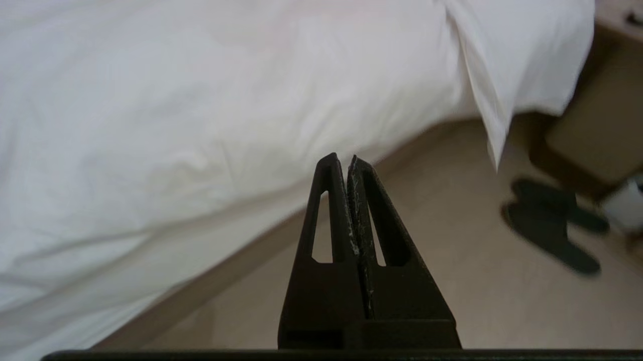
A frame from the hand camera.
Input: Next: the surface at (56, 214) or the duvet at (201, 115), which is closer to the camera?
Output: surface at (56, 214)
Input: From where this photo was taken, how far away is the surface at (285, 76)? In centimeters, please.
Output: 40.5
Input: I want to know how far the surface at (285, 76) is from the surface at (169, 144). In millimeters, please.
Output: 160
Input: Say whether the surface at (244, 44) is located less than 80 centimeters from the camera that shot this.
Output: yes
